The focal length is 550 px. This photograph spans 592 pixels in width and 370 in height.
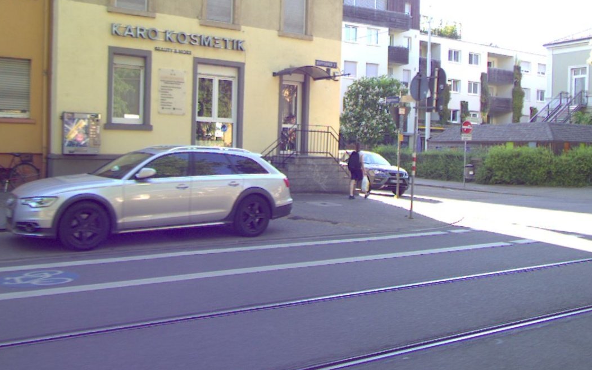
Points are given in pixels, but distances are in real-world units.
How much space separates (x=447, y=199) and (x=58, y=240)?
12.6m

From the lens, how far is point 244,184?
950 cm

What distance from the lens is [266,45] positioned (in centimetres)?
1677

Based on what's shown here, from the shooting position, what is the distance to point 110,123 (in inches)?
558

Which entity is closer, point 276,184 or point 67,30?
point 276,184

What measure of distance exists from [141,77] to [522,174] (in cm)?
1934

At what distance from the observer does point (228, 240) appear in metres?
8.97

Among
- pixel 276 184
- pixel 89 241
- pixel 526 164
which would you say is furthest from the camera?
pixel 526 164

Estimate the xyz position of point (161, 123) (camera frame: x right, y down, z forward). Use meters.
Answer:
(-3.75, -1.62, 15.04)

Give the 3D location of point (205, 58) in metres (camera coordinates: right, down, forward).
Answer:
(-2.63, -3.53, 15.67)

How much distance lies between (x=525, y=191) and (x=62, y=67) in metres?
17.3

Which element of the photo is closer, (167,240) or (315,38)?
(167,240)

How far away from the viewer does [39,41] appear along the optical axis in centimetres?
1367

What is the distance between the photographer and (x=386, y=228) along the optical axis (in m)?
10.9

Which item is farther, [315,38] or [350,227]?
[315,38]

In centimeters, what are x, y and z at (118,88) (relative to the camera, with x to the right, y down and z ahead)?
(-480, -249, 1447)

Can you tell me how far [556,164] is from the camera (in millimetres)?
26410

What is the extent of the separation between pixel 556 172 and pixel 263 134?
16.0m

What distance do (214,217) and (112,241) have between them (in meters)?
1.74

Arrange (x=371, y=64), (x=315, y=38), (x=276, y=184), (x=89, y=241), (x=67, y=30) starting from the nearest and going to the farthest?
1. (x=89, y=241)
2. (x=276, y=184)
3. (x=67, y=30)
4. (x=315, y=38)
5. (x=371, y=64)

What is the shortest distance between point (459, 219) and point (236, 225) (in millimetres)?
5298

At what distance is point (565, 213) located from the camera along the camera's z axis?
14188mm

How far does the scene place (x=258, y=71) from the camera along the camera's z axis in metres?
16.7
